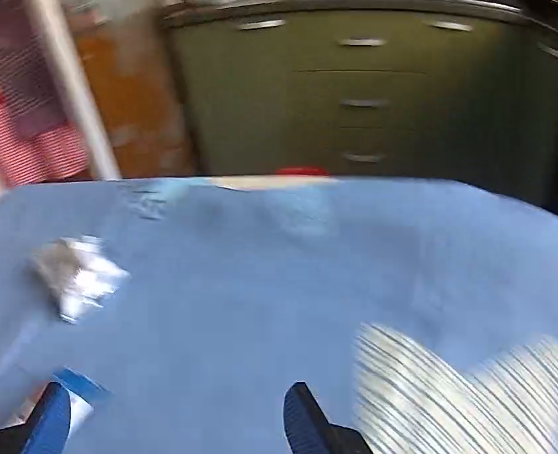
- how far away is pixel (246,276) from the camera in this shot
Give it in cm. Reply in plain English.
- 28.8cm or so.
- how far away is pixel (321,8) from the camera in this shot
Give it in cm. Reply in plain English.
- 121.7cm or so.
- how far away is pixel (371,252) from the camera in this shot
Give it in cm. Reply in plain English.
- 28.7cm or so.
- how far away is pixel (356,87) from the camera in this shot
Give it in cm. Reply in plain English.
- 135.5cm or so.
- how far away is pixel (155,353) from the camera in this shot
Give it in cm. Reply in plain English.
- 24.1cm or so.
